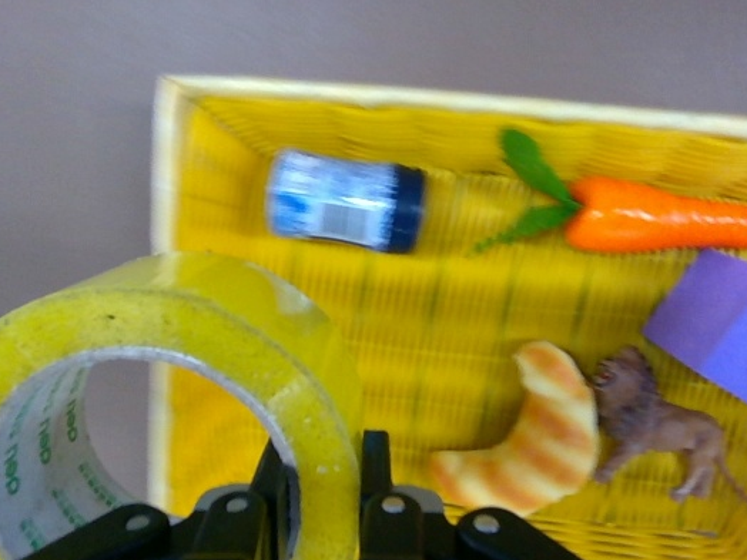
In the picture, would the tape near [124, 392] be moved right or left to get to the jar near [344, 203]?
Answer:
Right.
With the carrot near [686, 225] as the reference, is the purple block near [743, 334] down or up on screen?
Answer:
Down.
Tell me the move, in the camera's own directions (left/right, up/down, forward/back), that brings the tape near [124, 392] to where the purple block near [743, 334] is.
Answer:
Right: 352 millimeters / up: 50 millimeters / back: 91 millimeters.
Which horizontal direction does the jar near [344, 203] take toward the carrot near [686, 225] in this image, right or left?
Answer:
Right.
Is a gripper opening of 70 millimeters too small to fit around the jar near [344, 203]? (yes/no)
Answer:
No.
